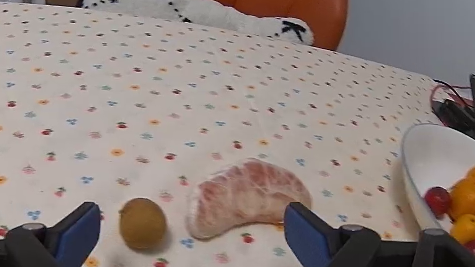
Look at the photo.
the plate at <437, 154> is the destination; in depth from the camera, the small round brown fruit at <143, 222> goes farther
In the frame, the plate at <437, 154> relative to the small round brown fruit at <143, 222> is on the right.
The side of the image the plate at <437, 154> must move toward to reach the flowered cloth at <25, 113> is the left.
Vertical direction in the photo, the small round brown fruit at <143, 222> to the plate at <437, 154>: up.
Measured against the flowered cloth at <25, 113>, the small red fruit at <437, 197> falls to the right in the image.
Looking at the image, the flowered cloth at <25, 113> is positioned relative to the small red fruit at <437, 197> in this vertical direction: up.
